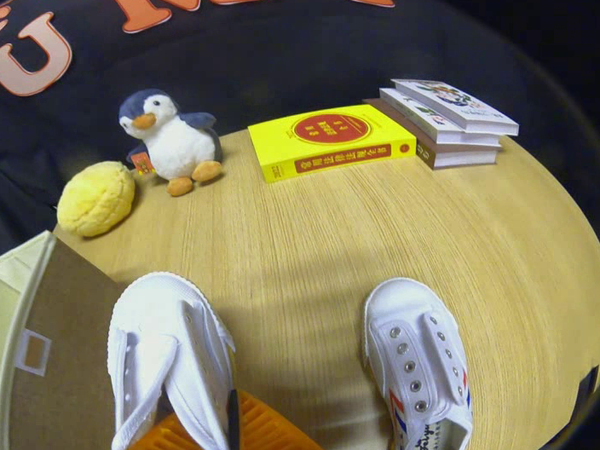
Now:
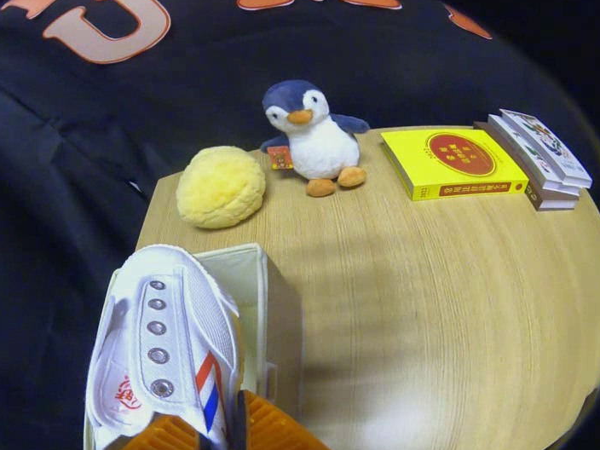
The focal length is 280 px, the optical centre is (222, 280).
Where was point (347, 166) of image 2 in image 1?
[200, 161]
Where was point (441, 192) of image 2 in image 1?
[298, 167]
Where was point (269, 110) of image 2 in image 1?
[121, 120]
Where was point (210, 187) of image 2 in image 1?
[75, 196]
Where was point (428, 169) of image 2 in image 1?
[283, 148]
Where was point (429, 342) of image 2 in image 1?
[269, 324]
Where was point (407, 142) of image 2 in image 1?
[270, 129]
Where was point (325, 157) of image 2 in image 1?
[174, 155]
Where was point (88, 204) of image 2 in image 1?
[16, 226]
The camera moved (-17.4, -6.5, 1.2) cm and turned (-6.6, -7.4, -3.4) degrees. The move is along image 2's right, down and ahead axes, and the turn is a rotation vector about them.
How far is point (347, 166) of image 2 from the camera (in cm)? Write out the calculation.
In image 1: (200, 161)
Lens distortion: too large to triangulate
Depth ≈ 39.4 cm
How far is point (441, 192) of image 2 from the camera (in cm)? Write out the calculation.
In image 1: (298, 167)
Lens distortion: too large to triangulate
Depth ≈ 32.4 cm
